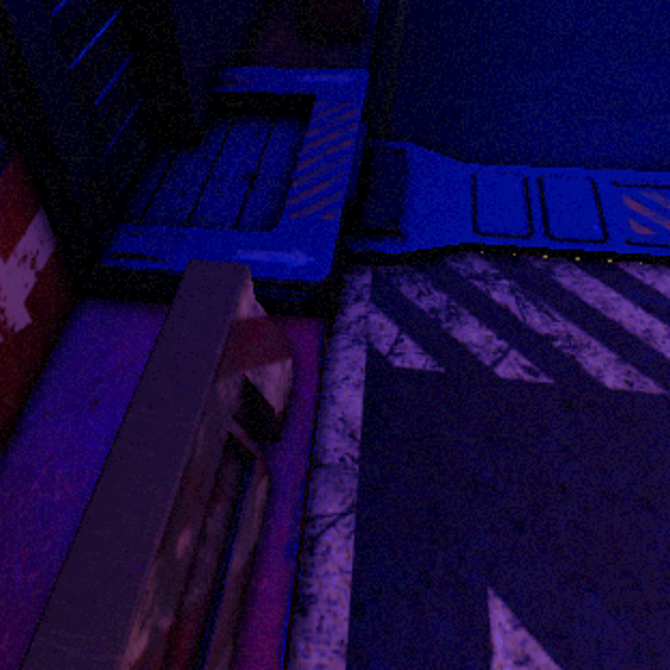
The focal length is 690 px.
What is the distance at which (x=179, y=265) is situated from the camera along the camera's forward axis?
163 inches

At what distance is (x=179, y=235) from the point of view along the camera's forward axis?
432 centimetres

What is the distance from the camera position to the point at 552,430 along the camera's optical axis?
3.91 metres

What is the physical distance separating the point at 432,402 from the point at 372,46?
3.89 m

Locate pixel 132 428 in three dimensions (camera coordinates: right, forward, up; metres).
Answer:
(-0.81, 2.77, -0.34)

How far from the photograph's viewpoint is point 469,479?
12.3 ft

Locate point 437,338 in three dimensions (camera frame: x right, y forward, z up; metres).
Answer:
(0.60, 4.31, 0.02)

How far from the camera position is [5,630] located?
3.20 metres

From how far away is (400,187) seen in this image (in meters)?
4.94

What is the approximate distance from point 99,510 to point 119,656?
0.48 meters

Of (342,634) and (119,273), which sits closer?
(342,634)

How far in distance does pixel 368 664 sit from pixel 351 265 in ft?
7.76

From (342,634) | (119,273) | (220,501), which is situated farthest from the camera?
(119,273)

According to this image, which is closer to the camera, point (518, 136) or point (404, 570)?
point (404, 570)

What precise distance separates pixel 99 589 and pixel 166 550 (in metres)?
0.26

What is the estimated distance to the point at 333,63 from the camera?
612 cm

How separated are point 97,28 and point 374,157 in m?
2.24

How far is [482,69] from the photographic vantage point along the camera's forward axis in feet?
20.6

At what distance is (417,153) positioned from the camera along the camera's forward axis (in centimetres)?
529

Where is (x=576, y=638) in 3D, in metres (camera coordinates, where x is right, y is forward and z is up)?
(0.99, 3.30, -1.22)

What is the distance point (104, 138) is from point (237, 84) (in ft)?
4.97

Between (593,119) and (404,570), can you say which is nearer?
(404,570)

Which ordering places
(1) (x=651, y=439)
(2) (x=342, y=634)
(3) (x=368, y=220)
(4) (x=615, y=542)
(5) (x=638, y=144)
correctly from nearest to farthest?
(2) (x=342, y=634) → (4) (x=615, y=542) → (1) (x=651, y=439) → (3) (x=368, y=220) → (5) (x=638, y=144)
